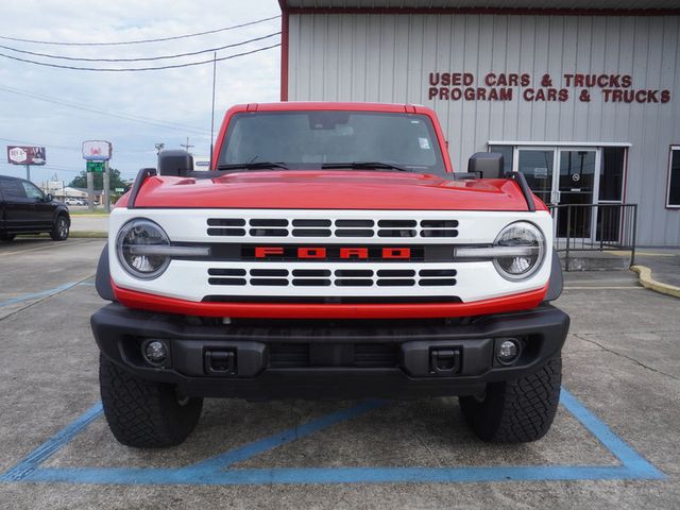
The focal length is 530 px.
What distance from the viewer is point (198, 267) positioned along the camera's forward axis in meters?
2.13

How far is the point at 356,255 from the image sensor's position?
2137mm

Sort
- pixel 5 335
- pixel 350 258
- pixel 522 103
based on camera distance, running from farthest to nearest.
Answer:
pixel 522 103, pixel 5 335, pixel 350 258

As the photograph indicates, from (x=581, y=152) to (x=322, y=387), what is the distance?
11599 mm

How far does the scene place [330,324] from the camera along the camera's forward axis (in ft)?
7.14

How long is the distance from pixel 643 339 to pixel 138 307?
452 cm

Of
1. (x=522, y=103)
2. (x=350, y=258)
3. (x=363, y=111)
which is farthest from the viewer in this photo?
(x=522, y=103)

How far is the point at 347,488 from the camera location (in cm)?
237

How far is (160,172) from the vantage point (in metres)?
3.31

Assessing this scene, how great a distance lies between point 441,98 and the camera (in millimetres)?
11773

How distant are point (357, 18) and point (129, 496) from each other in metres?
11.1

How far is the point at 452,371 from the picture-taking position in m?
2.11

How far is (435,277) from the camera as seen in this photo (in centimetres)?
215

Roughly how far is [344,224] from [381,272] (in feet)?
0.79

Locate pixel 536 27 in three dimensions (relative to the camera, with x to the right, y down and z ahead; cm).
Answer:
(429, -499, 1162)

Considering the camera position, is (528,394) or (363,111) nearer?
(528,394)

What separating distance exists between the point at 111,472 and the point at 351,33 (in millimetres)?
10721

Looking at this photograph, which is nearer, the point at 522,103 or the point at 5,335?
the point at 5,335

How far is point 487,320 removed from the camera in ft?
7.22

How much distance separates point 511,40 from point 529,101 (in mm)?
1371

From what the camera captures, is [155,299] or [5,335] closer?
[155,299]

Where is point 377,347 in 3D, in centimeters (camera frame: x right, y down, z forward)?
(15, 37, 213)

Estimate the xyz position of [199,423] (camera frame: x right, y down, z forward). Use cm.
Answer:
(-81, 97, 306)
